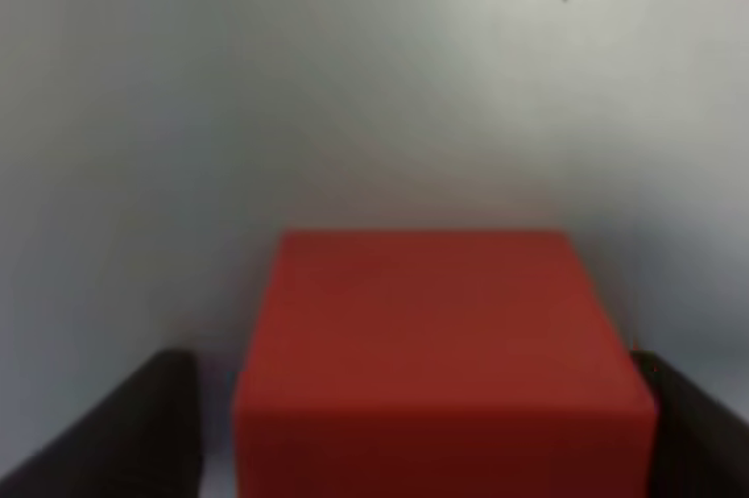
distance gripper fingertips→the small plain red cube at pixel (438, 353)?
roughly 39 mm
